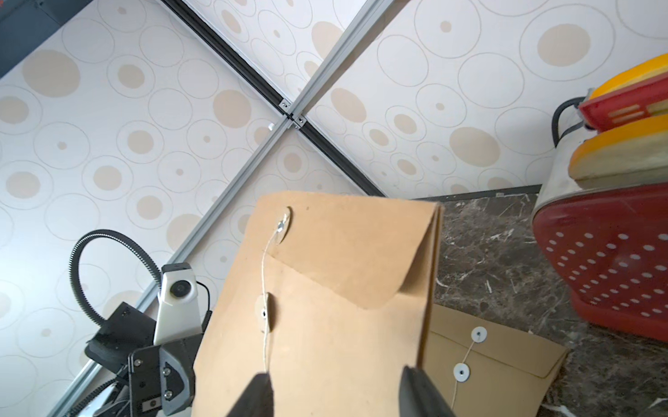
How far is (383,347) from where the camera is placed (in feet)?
0.364

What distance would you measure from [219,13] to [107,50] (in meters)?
0.292

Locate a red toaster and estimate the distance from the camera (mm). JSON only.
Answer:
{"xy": [667, 262], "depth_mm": 233}

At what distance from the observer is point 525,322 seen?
43.1cm

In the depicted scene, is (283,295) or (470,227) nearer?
(283,295)

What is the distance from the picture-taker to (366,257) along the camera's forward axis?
13.4 centimetres

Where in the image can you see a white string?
[265, 346]

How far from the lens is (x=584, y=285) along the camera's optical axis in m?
0.319

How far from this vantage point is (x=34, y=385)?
68.9 centimetres

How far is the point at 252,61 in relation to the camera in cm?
86.8

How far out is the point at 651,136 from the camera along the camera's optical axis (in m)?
0.207

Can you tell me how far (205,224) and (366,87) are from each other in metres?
0.531

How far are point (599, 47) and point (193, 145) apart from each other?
856 mm

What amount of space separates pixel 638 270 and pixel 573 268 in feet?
0.182

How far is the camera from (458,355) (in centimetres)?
47.6

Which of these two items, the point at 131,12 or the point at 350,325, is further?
the point at 131,12

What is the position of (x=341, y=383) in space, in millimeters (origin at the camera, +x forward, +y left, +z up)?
(122, -3, -66)

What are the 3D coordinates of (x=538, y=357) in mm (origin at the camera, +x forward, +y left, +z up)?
(382, -262, -179)

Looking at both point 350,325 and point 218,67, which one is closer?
point 350,325
